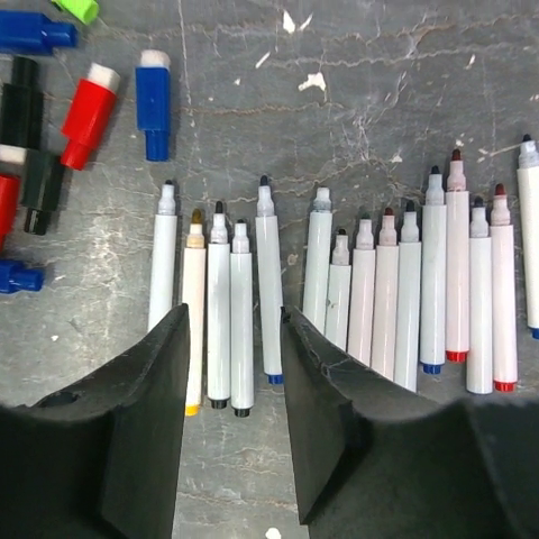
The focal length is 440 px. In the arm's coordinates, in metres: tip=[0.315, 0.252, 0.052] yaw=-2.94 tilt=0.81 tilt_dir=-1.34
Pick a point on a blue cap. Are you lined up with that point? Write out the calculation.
Blue cap: pixel (11, 33)
Going straight down, the gripper lands at: (237, 304)
Error right in the picture: about -0.086 m
Error up in the picture: about 0.105 m
Picture right, in the arm's axes = (cos(yaw), sin(yaw)) = (cos(-2.94), sin(-2.94)) = (-0.980, -0.200)
Picture up, in the arm's axes = (-sin(yaw), cos(yaw)) = (0.200, -0.980)
Move = error right * picture right + error up * picture up = -0.086 * (-0.980, -0.200) + 0.105 * (0.200, -0.980) = (0.105, -0.086) m
Goal = tip + move = (0.315, 0.252) + (0.105, -0.086) = (0.420, 0.166) m
Distance to move = sqrt(0.105^2 + (-0.086)^2) = 0.136 m
Lined up (within 0.02 m)? 0.136 >= 0.02, so no
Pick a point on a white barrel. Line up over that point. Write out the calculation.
White barrel: pixel (219, 252)
Going straight down, the gripper lands at: (237, 304)
Error right in the picture: about -0.007 m
Error up in the picture: about 0.022 m
Picture right, in the arm's axes = (cos(yaw), sin(yaw)) = (cos(-2.94), sin(-2.94)) = (-0.980, -0.200)
Picture up, in the arm's axes = (-sin(yaw), cos(yaw)) = (0.200, -0.980)
Move = error right * picture right + error up * picture up = -0.007 * (-0.980, -0.200) + 0.022 * (0.200, -0.980) = (0.011, -0.020) m
Goal = tip + move = (0.315, 0.252) + (0.011, -0.020) = (0.326, 0.232) m
Distance to move = sqrt(0.011^2 + (-0.020)^2) = 0.023 m
Lined up already (within 0.02 m)? 0.023 >= 0.02, so no
